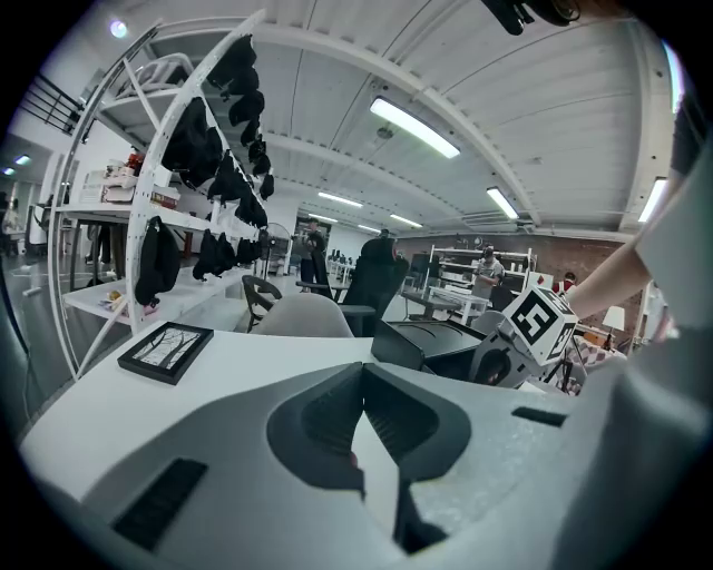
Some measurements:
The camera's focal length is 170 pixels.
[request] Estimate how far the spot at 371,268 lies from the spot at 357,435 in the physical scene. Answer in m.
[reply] 1.05
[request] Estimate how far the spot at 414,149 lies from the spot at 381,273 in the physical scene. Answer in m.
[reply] 2.38
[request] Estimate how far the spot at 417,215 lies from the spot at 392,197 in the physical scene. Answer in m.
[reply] 1.00
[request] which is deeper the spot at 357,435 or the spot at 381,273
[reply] spot at 381,273
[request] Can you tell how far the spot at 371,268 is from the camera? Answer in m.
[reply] 1.17
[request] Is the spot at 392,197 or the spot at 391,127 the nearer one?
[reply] spot at 391,127
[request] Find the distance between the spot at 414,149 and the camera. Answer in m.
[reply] 2.15
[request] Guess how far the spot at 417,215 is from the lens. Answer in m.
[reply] 4.55
